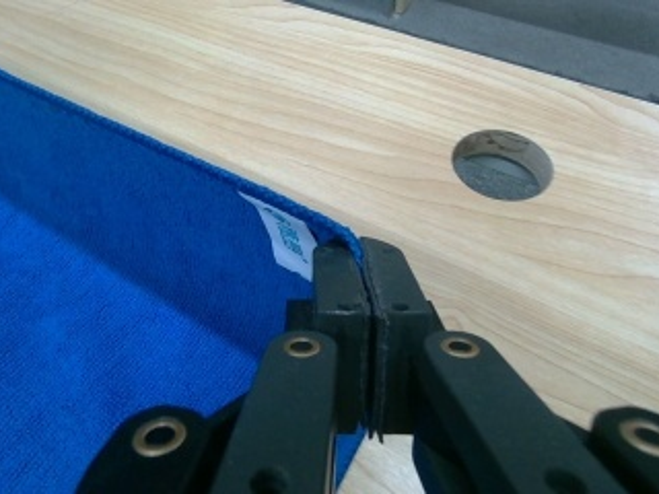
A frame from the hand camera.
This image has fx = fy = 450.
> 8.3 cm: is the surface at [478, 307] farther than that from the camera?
yes
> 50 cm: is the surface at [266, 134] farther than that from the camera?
no
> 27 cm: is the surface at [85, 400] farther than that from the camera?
no
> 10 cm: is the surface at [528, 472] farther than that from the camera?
no
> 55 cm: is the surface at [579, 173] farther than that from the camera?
no
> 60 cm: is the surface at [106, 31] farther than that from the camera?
no
